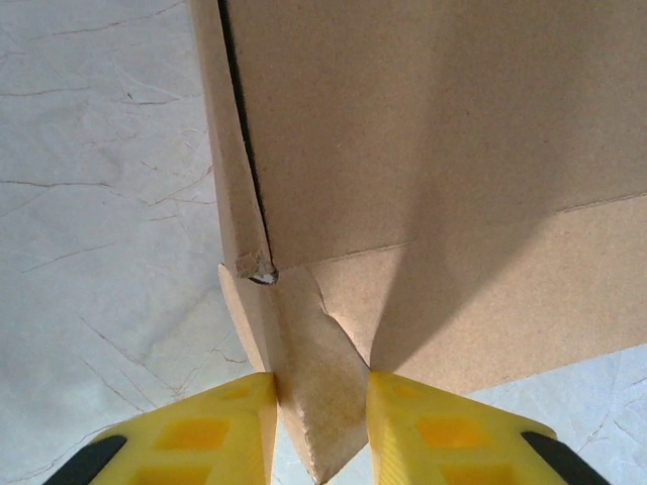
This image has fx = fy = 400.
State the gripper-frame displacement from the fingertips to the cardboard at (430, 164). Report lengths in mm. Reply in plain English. Getting the fingertips onto the cardboard at (430, 164) requires moving 21mm right, 52mm up and 8mm forward.
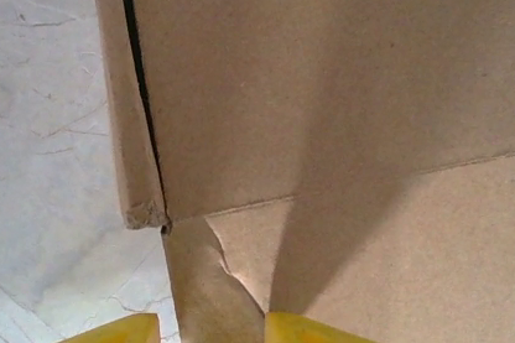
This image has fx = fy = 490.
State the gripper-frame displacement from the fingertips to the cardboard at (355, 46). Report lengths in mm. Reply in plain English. Getting the fingertips onto the cardboard at (355, 46) requires moving 26mm right, 52mm up and 19mm forward.
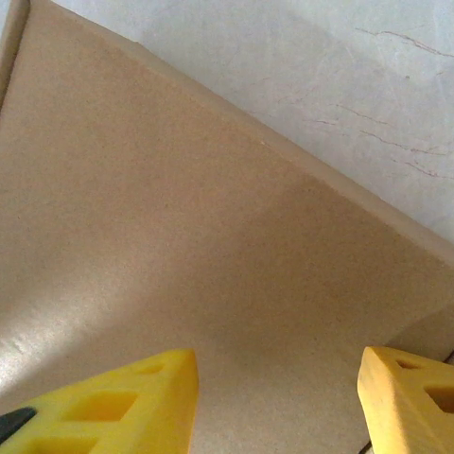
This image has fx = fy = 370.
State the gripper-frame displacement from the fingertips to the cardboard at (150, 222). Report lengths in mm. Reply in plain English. Getting the fingertips onto the cardboard at (150, 222) requires moving 38mm left, 25mm up and 33mm forward.
